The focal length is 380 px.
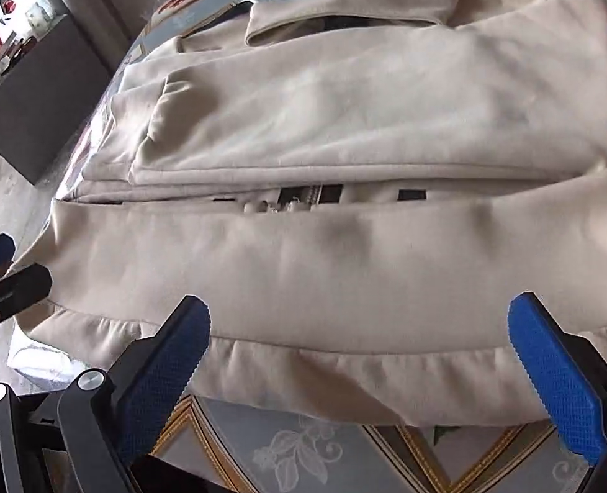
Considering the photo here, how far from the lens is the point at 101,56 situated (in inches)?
51.11

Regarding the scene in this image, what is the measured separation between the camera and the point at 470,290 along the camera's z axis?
173mm

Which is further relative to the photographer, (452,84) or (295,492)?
(452,84)

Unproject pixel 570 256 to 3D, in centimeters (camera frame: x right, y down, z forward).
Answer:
(13.5, 0.9, 16.0)

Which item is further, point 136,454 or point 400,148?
point 400,148

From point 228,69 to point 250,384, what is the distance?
0.267 meters

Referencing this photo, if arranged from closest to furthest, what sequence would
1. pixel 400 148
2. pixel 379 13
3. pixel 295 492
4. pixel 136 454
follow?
pixel 136 454, pixel 295 492, pixel 400 148, pixel 379 13

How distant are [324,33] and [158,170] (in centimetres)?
18.0

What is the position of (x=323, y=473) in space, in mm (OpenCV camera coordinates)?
(6, 117, 171)

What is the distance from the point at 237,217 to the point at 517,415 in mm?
189

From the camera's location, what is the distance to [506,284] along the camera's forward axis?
0.552ft

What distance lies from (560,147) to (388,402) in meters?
0.162

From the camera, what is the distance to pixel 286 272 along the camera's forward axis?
8.14 inches

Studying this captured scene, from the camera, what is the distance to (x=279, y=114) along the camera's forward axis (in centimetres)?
27.4

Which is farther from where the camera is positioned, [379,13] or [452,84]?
[379,13]

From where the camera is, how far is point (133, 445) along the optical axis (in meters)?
0.072

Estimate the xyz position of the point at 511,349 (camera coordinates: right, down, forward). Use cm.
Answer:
(9.3, 5.0, 15.2)

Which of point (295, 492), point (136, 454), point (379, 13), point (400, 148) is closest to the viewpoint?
point (136, 454)

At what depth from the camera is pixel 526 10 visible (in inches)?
9.09

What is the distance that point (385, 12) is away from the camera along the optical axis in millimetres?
275

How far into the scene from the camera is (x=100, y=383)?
76 mm

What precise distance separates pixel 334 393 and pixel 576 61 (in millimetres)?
268

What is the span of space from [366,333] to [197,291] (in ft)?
0.329
